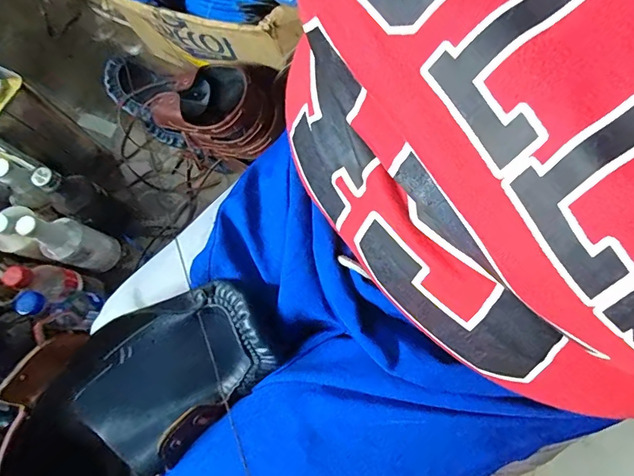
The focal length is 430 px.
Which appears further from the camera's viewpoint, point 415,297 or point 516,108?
point 415,297

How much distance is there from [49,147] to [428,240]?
0.874 m

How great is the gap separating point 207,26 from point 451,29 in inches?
25.73

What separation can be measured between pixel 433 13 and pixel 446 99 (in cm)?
2.7

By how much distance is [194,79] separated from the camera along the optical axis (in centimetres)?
72.9

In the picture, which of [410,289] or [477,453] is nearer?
[410,289]

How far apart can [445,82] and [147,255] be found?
759 millimetres

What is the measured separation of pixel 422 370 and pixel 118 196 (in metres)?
0.744

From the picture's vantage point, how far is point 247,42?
0.712m

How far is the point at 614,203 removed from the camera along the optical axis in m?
0.113

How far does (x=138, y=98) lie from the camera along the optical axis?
0.711 metres

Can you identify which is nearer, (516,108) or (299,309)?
(516,108)

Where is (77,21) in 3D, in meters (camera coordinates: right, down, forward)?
(-0.509, -0.465, 0.990)

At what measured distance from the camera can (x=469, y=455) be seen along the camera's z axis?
0.277 meters

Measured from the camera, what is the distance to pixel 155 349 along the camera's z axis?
32.6 centimetres

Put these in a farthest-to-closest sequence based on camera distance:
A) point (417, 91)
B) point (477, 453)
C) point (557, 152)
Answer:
point (477, 453) > point (417, 91) > point (557, 152)

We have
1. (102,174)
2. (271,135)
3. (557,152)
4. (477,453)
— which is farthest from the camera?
(102,174)

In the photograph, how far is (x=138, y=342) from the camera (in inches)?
12.61

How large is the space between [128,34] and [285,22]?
0.464m

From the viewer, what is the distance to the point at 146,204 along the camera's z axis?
851mm

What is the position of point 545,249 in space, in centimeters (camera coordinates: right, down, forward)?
(7.3, 0.4, 13.1)

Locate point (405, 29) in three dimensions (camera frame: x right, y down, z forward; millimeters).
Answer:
(31, -72, 147)

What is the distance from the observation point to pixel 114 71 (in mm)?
700
